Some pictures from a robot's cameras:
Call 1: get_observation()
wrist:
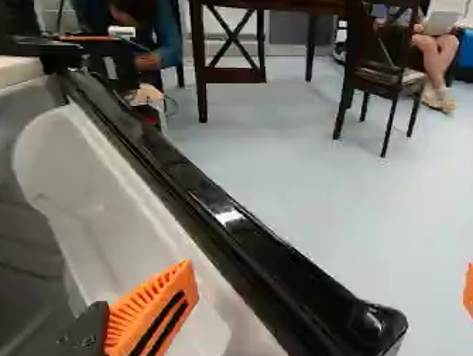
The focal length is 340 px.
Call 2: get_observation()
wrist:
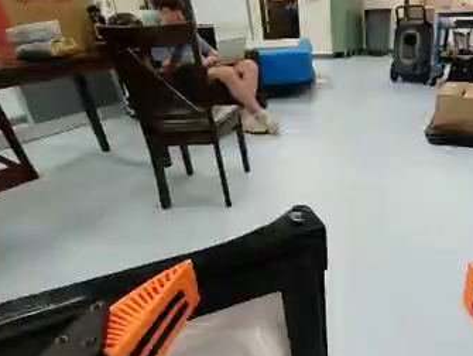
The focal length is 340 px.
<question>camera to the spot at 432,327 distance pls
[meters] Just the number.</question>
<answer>0.97</answer>
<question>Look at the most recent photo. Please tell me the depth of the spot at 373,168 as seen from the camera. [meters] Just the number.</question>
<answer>2.07</answer>
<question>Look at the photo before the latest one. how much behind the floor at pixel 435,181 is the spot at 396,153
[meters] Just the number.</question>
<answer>0.28</answer>
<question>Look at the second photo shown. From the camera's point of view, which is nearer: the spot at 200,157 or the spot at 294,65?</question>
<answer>spot at 200,157</answer>
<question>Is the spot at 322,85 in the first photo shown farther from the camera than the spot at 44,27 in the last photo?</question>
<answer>Yes</answer>
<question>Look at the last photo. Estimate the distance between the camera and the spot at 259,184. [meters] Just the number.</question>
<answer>2.11</answer>
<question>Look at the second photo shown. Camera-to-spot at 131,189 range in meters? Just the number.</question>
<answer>2.29</answer>
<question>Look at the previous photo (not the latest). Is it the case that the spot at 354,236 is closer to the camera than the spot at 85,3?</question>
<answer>Yes</answer>
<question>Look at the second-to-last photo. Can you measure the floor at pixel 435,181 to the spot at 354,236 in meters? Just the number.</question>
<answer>0.73</answer>
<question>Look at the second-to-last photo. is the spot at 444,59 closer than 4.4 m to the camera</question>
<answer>Yes</answer>
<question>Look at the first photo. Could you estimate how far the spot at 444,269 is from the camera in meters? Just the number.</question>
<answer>1.15</answer>
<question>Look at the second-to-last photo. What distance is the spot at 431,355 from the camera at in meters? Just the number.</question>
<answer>0.89</answer>
